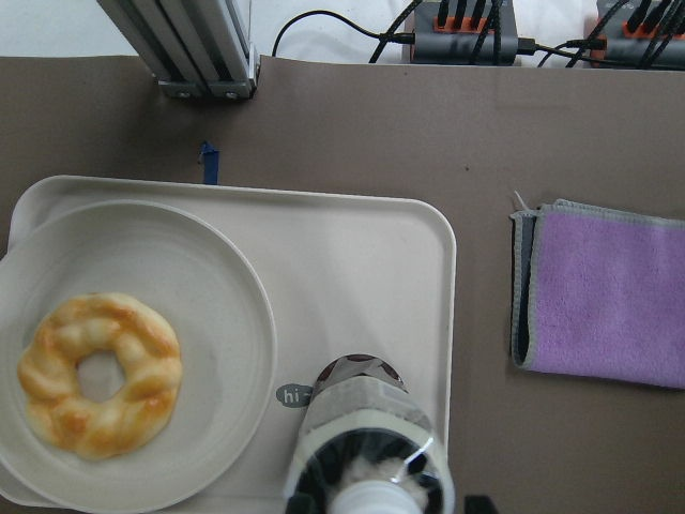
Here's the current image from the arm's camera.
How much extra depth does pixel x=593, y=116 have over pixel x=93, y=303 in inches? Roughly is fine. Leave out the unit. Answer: 2
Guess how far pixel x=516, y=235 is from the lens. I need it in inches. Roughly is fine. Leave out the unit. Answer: 14
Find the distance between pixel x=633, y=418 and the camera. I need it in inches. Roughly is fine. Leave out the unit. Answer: 14
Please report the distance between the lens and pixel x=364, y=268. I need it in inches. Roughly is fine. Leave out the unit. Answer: 14
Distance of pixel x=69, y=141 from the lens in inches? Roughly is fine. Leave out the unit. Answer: 14
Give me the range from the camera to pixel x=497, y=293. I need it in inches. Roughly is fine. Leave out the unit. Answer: 14
